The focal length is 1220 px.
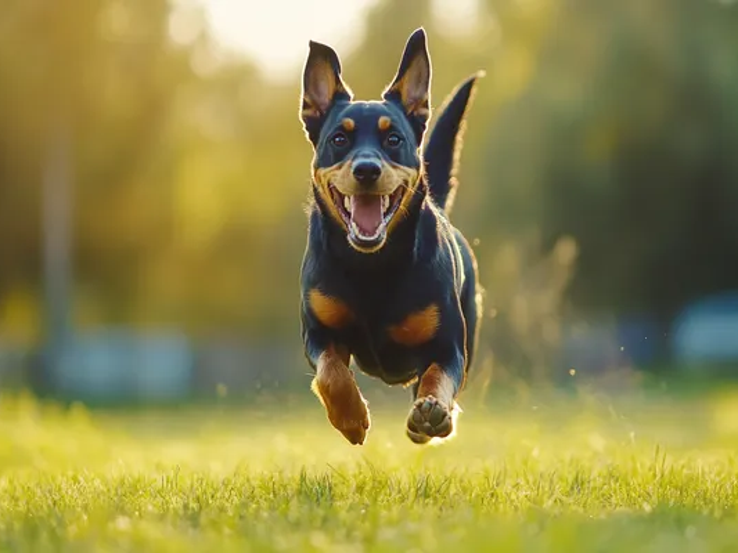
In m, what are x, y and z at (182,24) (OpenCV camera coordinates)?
(-4.15, -5.60, 27.15)

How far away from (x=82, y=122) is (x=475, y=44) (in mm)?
9133

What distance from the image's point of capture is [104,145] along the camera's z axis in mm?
27089

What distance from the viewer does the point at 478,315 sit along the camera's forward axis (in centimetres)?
740

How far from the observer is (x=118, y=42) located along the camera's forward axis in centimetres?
2630

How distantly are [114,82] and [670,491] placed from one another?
2278 cm

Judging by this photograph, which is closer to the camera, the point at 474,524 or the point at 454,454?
the point at 474,524

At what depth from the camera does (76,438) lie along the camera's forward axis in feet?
37.5

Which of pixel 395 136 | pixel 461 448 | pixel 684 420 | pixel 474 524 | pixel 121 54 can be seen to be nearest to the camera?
pixel 474 524

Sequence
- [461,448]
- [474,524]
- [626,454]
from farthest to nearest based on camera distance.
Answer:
[461,448]
[626,454]
[474,524]

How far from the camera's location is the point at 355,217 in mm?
5614

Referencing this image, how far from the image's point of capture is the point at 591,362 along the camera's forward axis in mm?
26782

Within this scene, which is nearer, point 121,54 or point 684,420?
point 684,420

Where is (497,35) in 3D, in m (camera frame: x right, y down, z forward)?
(2.96, -5.55, 28.05)

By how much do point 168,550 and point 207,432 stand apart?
1155cm

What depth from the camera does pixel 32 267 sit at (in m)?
27.6

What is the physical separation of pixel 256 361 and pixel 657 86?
11.5 m

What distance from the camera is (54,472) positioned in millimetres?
7374

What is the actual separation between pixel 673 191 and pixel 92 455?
796 inches

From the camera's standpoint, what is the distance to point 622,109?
27181mm

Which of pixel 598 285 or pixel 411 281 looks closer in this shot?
pixel 411 281

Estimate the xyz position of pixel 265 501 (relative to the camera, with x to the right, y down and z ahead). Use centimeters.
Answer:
(-44, 95, 516)

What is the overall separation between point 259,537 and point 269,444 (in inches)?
226
